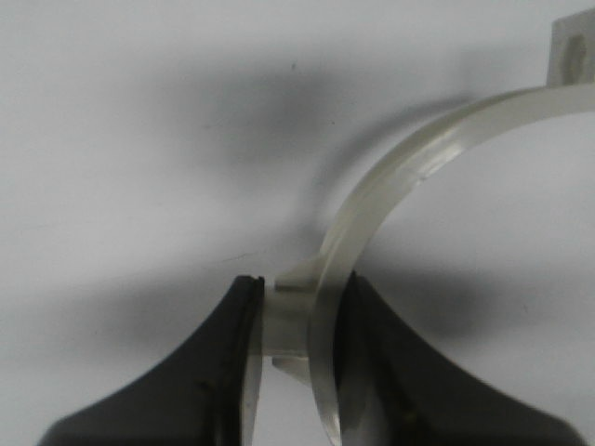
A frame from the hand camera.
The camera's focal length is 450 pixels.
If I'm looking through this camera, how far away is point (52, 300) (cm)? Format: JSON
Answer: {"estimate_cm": 14.7}
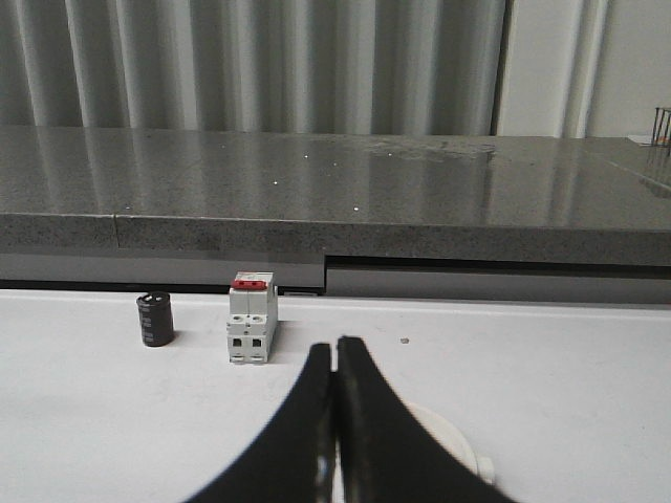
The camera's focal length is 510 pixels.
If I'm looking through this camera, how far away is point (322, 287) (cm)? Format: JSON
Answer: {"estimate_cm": 60.4}
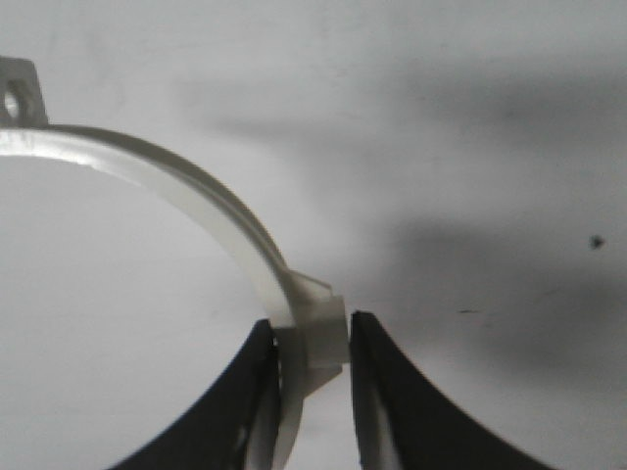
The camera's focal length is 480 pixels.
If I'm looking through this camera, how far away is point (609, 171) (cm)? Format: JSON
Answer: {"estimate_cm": 18.7}
